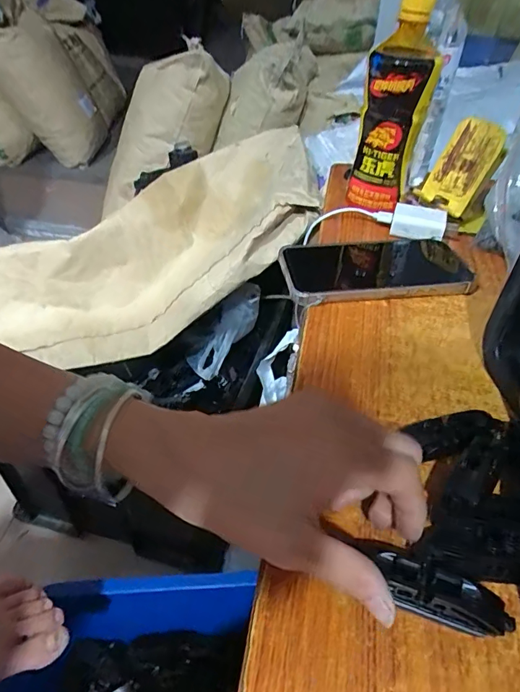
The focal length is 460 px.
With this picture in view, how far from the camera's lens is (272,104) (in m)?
1.265

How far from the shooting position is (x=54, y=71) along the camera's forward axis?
6.475 ft

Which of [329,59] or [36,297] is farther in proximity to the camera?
[329,59]

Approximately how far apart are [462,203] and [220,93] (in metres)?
1.123

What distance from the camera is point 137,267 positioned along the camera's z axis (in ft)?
2.535

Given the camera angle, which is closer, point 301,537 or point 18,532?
point 301,537

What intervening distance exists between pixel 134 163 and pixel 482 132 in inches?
47.05

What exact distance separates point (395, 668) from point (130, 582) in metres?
0.374

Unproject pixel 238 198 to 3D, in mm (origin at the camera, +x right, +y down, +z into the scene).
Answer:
(-37, -250, 781)

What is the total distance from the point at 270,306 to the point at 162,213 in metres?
0.254

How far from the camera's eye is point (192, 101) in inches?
50.30

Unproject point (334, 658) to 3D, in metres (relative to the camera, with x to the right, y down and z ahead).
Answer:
(0.033, 0.138, 0.197)

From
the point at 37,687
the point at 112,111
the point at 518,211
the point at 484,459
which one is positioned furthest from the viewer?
the point at 112,111

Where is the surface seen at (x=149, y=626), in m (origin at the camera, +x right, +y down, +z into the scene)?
(-0.131, 0.333, 0.538)

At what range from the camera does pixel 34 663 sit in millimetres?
363

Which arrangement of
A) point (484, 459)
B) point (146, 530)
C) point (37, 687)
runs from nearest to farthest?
point (484, 459) < point (37, 687) < point (146, 530)

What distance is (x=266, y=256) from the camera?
0.670 meters

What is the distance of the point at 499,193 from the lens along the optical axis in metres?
0.421

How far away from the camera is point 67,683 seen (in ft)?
1.681

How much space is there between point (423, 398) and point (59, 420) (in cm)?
22.9

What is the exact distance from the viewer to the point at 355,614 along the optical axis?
21.0cm

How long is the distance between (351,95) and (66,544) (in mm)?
1190

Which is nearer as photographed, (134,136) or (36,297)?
(36,297)
